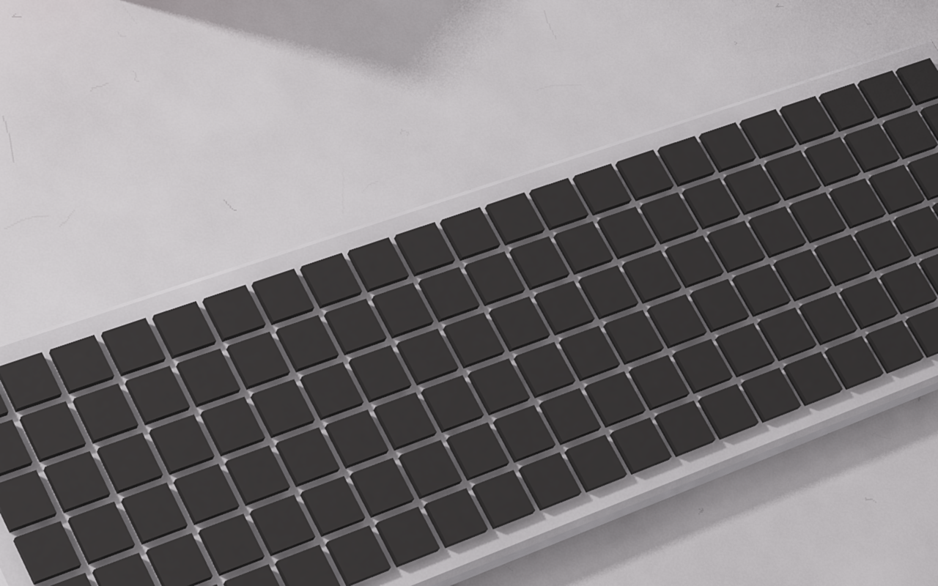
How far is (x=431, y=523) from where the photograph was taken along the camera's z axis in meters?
0.93

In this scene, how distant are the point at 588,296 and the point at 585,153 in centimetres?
6.1

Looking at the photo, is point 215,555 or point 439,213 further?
point 439,213

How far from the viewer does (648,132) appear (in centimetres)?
103.0

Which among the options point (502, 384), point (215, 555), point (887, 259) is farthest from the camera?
point (887, 259)

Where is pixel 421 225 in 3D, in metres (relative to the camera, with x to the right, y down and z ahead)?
(-0.017, -0.024, 0.980)

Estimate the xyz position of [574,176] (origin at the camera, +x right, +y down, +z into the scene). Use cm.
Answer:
(3.8, -4.2, 100.7)

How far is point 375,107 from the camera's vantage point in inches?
39.97

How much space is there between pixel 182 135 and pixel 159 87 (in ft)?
0.07

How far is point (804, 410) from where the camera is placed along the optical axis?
992mm

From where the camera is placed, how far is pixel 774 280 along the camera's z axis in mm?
1011

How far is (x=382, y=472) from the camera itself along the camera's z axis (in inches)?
36.46

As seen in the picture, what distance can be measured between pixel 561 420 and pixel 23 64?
0.747 feet

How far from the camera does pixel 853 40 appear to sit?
109.8cm

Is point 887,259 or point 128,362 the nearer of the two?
point 128,362

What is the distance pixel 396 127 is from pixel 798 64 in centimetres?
17.3

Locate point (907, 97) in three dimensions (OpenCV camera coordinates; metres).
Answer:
(0.169, -0.075, 1.070)

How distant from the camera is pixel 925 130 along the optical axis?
1.06 metres

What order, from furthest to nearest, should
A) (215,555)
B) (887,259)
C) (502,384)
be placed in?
(887,259) > (502,384) > (215,555)

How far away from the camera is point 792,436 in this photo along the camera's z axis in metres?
0.99

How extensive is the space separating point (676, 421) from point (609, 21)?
178 mm

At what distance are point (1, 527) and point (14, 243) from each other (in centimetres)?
11.2
